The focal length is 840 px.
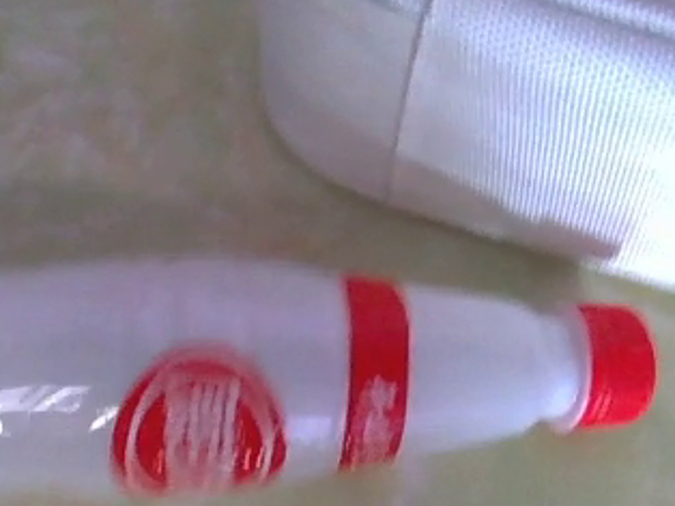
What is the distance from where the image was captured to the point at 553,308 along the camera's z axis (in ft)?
0.760

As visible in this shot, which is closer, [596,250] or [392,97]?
[392,97]

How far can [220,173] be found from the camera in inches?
9.60

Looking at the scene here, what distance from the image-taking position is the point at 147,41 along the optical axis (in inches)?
10.21

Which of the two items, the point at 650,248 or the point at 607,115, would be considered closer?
the point at 607,115

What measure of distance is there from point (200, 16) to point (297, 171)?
0.201ft

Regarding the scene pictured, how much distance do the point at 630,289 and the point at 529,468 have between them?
5.7 cm

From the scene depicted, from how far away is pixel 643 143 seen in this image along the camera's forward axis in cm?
17.3

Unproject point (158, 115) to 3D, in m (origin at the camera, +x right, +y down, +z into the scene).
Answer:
(-0.054, -0.041, 0.250)

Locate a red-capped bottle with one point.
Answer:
(166, 412)

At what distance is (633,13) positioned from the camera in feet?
0.518

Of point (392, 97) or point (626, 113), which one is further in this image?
point (392, 97)

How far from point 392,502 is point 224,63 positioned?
138 millimetres

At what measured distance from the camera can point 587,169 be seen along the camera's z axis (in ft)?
0.615

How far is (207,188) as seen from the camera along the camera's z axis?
242 mm

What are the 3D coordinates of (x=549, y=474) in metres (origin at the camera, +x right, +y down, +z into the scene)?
(0.054, 0.057, 0.216)

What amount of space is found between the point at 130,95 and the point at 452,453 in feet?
0.459

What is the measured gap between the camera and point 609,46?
0.520 ft
